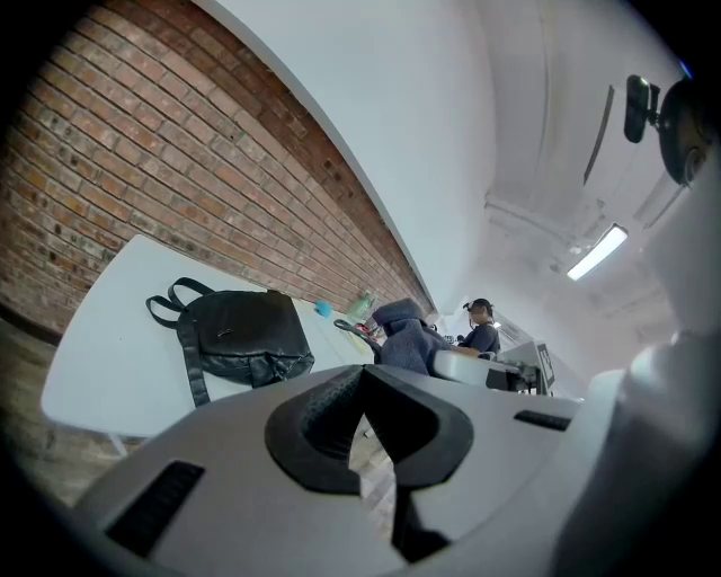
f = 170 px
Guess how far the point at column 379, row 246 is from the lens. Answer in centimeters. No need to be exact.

116 cm.

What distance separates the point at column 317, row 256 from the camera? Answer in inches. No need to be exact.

35 in.

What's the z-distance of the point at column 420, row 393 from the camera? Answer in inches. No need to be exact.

3 in.

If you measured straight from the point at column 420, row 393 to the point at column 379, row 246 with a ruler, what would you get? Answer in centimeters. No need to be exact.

114 cm.

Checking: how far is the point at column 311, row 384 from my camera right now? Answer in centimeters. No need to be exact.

8 cm.

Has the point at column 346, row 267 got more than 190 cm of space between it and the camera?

No.

